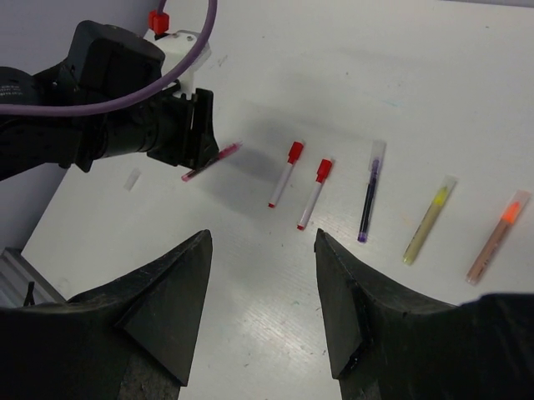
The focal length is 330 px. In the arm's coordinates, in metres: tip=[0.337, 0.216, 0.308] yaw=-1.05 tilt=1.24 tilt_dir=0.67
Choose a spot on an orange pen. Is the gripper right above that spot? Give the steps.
Orange pen: pixel (514, 208)
Where the gripper would land: (364, 285)
Offset right in the image ~ 0.173 m
Offset up in the image ~ 0.078 m
Image right, in the arm's axes = (cos(yaw), sin(yaw)) = (cos(-1.05), sin(-1.05)) = (0.498, -0.867)
Image up, in the arm's axes = (-sin(yaw), cos(yaw)) = (0.867, 0.498)
Move = offset right * image right + offset up * image up = 0.173 * (0.498, -0.867) + 0.078 * (0.867, 0.498) = (0.154, -0.111) m
New position = tip + move = (0.337, 0.216) + (0.154, -0.111) = (0.491, 0.105) m
Distance to move = sqrt(0.154**2 + (-0.111)**2) = 0.190 m
Lined up (within 0.02 m)? 0.190 >= 0.02, so no
